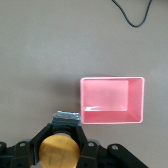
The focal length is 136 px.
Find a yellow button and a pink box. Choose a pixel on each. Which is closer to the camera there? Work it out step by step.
Yellow button: at (59, 151), depth: about 11.9 cm
Pink box: at (112, 119), depth: about 33.7 cm
Comparison: 11.9 < 33.7
Closer: yellow button
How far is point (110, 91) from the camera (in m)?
0.378
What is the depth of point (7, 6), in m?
0.355
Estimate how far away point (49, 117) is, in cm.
38.7
